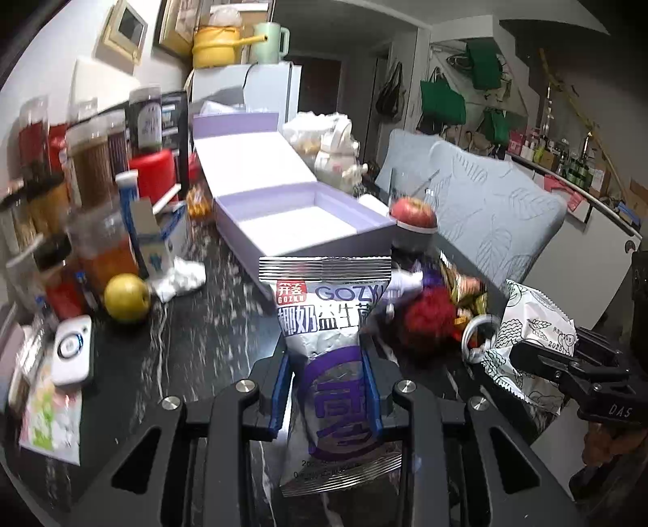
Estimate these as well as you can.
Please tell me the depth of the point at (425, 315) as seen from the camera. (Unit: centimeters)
That's 22.2 centimeters.
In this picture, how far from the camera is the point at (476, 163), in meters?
0.548 meters or so.
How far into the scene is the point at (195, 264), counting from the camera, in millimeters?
Its depth is about 300 millimeters.
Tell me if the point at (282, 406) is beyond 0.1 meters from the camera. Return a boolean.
False
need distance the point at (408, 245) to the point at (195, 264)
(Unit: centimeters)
I'd say 32.6 centimeters.
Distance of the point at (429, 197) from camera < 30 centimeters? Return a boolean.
False
